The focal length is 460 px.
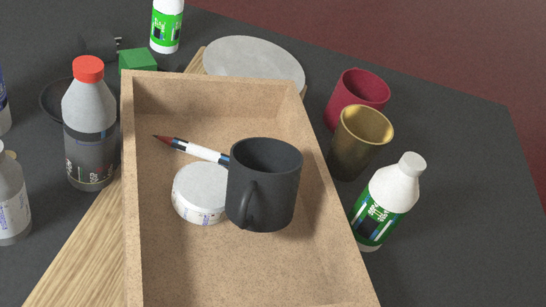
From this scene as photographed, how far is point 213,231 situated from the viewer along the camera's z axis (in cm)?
59.1

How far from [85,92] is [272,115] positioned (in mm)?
340

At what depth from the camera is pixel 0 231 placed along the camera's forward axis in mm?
492

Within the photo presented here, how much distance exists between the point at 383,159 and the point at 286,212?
302mm

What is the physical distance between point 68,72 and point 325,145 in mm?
424

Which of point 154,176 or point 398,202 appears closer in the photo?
point 398,202

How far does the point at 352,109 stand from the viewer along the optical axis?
0.692 meters

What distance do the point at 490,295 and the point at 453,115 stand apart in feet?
1.297

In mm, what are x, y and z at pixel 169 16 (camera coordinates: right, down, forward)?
(-171, -226, 761)

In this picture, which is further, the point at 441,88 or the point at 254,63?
the point at 441,88

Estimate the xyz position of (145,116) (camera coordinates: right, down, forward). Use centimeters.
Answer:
(-19.2, -5.5, 69.4)

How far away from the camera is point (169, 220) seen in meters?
0.584

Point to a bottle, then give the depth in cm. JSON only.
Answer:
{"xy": [89, 127], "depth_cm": 50.4}

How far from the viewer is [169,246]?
1.839ft

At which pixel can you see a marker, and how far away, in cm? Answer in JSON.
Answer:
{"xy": [195, 150], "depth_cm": 65.6}

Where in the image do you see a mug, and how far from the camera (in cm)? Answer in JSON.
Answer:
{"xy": [263, 186], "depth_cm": 50.4}

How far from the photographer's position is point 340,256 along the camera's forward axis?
55.5 centimetres

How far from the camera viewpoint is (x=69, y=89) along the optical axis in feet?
1.619

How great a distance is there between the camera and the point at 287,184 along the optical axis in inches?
20.20

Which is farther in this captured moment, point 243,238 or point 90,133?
point 243,238
